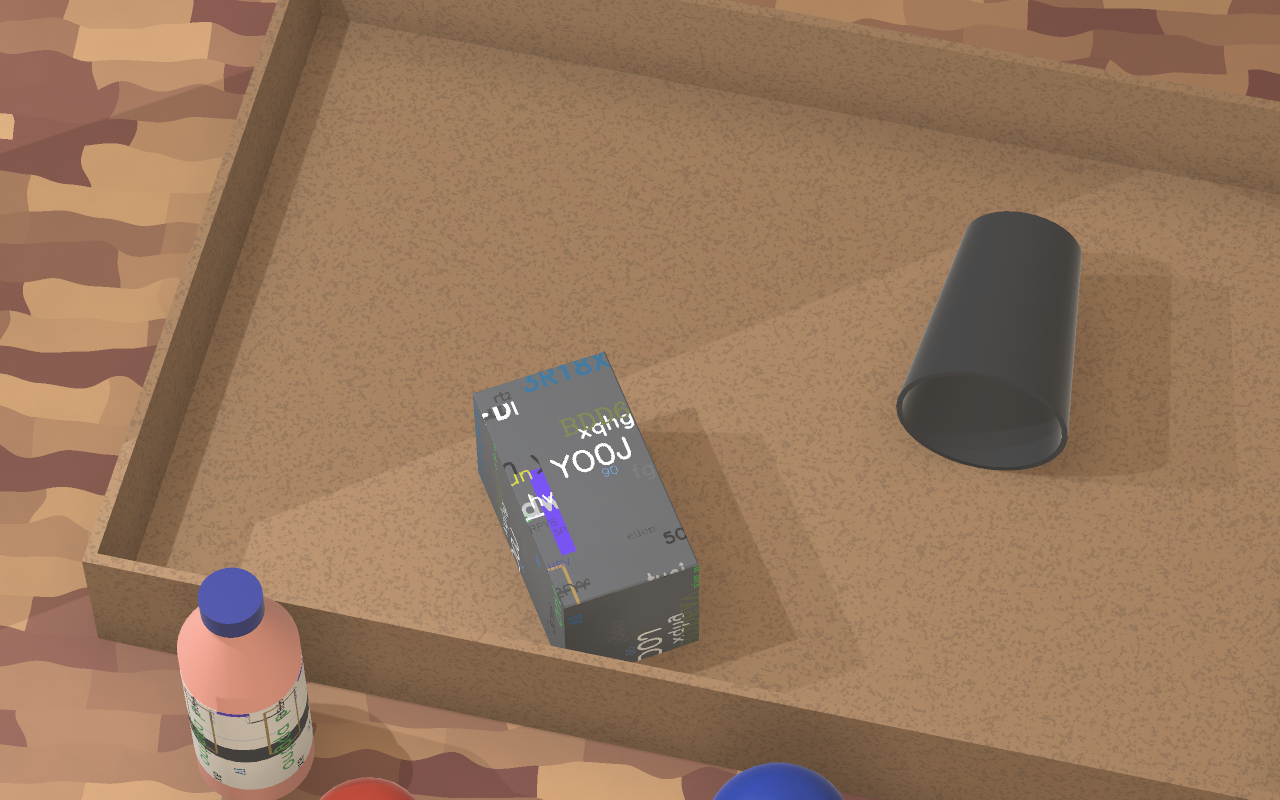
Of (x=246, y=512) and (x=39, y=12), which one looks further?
(x=39, y=12)

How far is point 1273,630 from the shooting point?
2322mm

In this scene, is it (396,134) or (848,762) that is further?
(396,134)

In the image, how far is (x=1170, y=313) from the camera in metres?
2.42

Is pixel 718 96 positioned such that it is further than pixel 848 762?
Yes

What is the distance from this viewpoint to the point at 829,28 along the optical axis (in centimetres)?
243.4

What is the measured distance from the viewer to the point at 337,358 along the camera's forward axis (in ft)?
7.92

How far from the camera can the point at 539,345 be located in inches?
95.12

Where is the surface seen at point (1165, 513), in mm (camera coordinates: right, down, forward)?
(263, 57, 2359)

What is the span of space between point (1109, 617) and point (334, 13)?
544 millimetres

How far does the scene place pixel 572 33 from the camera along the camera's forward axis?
2.49m

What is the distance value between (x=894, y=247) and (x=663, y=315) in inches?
5.01

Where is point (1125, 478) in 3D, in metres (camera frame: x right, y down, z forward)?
(0.244, 0.040, 2.370)

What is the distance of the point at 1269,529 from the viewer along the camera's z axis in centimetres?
235.3

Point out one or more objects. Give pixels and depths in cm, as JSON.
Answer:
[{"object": "box", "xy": [587, 513], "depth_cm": 227.4}]

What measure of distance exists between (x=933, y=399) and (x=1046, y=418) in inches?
2.27

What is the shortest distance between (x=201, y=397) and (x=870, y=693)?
0.38m

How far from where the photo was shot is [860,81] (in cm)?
246.6
